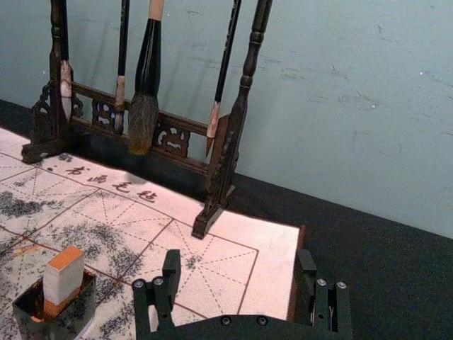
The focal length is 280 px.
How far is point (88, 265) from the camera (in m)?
0.238
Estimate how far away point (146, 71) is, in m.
0.282
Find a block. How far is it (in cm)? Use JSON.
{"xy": [64, 280], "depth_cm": 14.9}
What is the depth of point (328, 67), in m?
0.368
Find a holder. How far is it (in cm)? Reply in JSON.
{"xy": [80, 313], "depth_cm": 17.8}
